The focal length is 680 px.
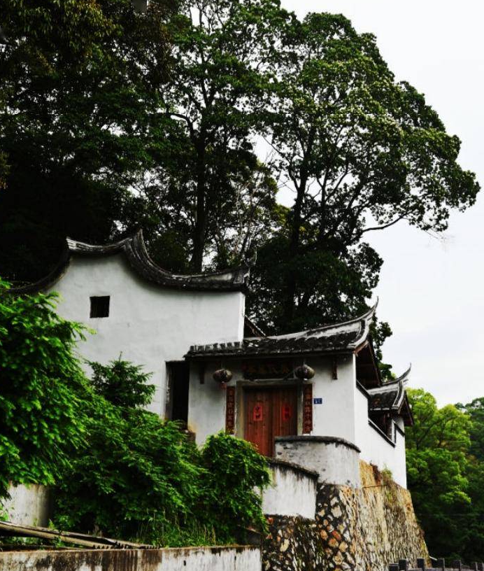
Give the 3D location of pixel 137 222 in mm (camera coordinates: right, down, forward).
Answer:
(-4017, -2406, 26081)

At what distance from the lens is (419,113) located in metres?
26.5

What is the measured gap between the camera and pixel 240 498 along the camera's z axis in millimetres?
10399

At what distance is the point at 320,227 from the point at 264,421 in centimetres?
1409

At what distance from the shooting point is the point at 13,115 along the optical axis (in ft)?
77.5

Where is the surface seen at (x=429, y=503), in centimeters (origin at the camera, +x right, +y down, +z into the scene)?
(829, 962, 2994)

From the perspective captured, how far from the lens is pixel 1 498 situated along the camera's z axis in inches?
291

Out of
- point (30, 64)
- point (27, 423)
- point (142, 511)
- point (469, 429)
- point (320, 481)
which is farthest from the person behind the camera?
point (469, 429)

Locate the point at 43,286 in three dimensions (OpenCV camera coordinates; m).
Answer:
(-5.22, 0.03, 17.84)

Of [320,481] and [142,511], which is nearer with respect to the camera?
[142,511]

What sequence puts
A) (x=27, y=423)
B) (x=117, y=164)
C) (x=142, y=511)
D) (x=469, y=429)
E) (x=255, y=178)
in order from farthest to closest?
1. (x=469, y=429)
2. (x=255, y=178)
3. (x=117, y=164)
4. (x=142, y=511)
5. (x=27, y=423)

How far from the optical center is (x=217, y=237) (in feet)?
103

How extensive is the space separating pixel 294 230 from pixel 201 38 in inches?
326

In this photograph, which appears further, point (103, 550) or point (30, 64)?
point (30, 64)

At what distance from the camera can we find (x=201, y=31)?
26.3 meters

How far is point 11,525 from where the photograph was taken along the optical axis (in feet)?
20.9

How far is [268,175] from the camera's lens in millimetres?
30266

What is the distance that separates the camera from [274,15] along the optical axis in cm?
2608

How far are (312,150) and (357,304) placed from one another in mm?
6156

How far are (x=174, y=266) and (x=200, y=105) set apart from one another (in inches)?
265

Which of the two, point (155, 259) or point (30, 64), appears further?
point (155, 259)

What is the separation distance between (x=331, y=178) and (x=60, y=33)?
1459 centimetres

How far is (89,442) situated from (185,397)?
785 centimetres
